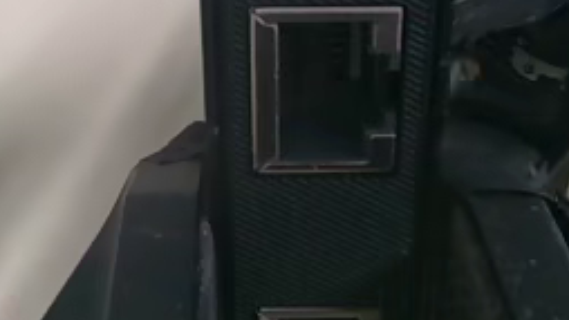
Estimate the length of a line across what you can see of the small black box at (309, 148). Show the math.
Physical size ≈ 1.9 cm
Endpoints: (213, 148), (433, 148)
Size in pixels = 433 − 213 = 220 px
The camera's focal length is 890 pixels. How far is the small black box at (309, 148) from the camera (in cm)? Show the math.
Distance = focal length × physical size / size in pixels = 890 × 1.9 / 220 = 7.7 cm
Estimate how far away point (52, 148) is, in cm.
24.6
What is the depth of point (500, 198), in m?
0.077
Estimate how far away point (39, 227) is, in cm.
22.2
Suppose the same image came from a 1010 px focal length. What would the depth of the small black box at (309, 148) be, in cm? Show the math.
Distance = focal length × physical size / size in pixels = 1010 × 1.9 / 220 = 8.7 cm
